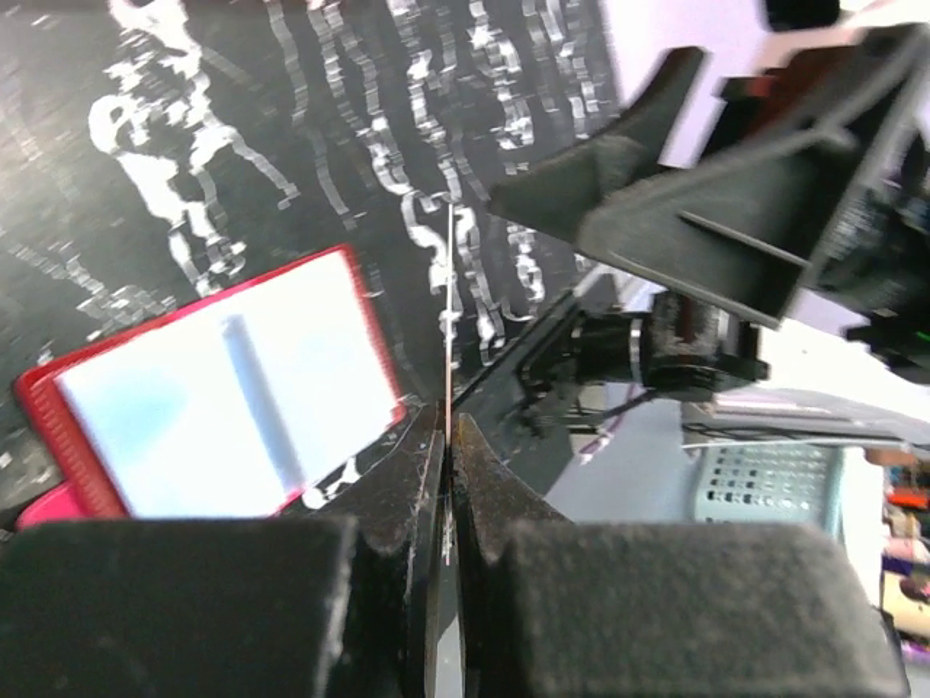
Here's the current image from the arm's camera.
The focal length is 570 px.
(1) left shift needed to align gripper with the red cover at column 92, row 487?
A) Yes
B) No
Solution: A
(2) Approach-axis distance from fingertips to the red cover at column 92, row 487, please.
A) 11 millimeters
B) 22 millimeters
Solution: A
